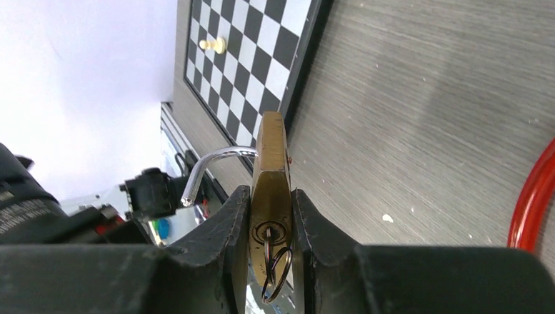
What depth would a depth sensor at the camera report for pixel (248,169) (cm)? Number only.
45.2
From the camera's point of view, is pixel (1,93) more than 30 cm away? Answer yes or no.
yes
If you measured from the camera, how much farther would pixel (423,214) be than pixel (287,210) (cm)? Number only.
12.0
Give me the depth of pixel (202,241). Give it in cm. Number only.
8.0
